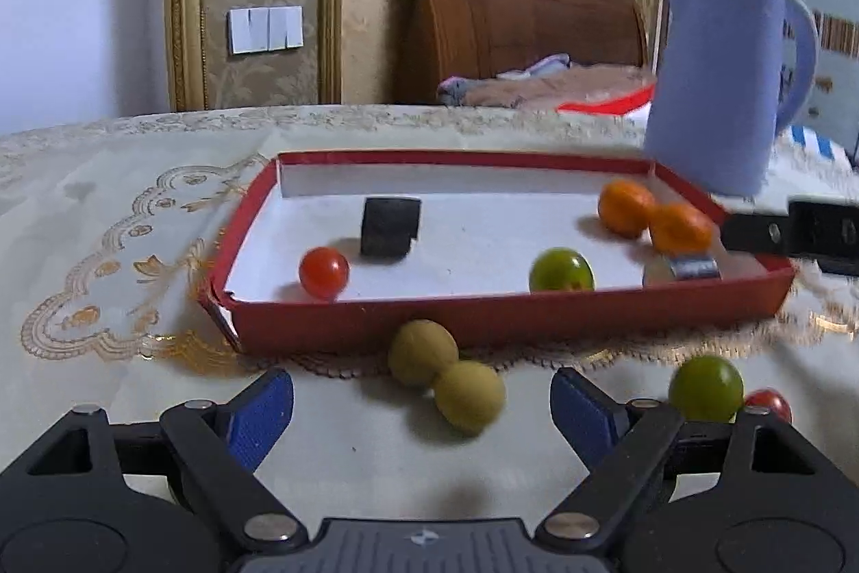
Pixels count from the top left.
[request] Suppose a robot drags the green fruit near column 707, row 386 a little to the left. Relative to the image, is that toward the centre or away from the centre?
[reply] toward the centre
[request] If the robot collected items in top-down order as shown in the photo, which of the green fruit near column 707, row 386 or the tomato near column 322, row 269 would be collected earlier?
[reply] the tomato
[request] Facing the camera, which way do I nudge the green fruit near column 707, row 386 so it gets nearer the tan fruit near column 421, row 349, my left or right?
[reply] right
